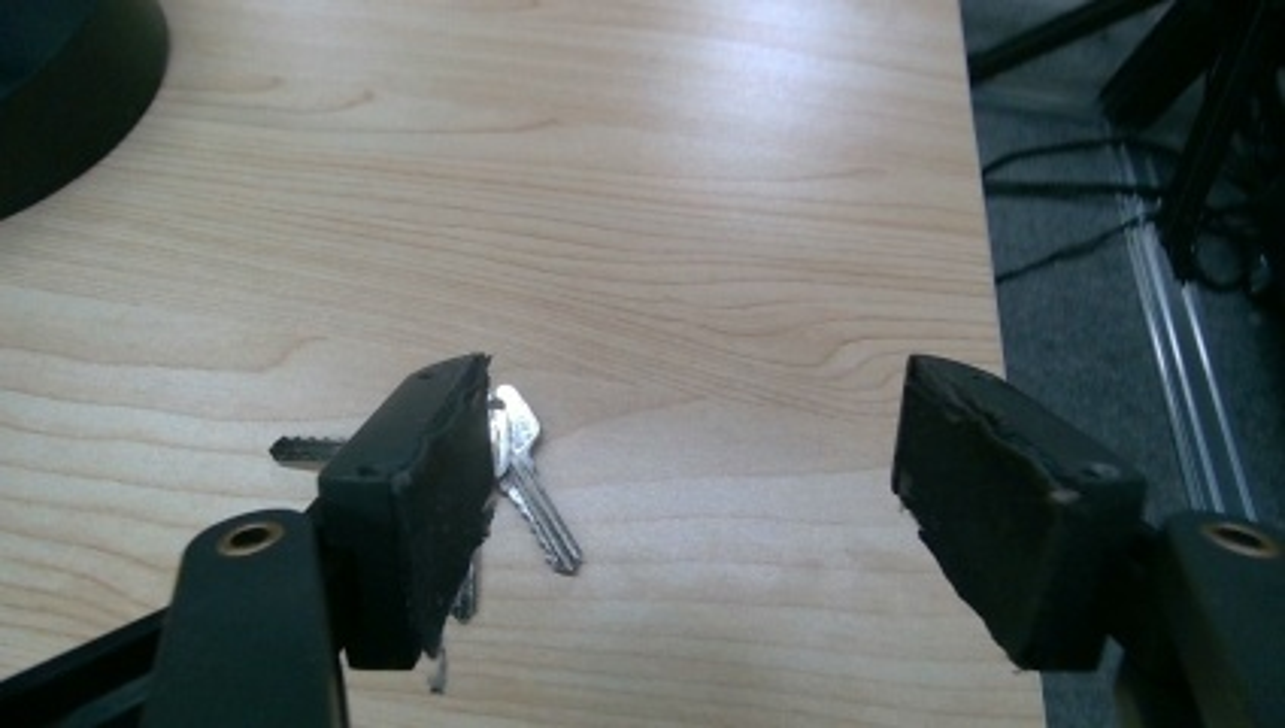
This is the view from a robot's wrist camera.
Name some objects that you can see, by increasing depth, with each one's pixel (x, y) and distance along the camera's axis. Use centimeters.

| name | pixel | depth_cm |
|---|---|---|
| silver metal key | [465, 605] | 15.5 |
| silver metal key | [310, 453] | 16.8 |
| silver metal key | [522, 477] | 16.9 |
| silver metal key | [501, 429] | 17.5 |
| black cable | [1244, 235] | 108.7 |
| black cable | [998, 189] | 110.6 |

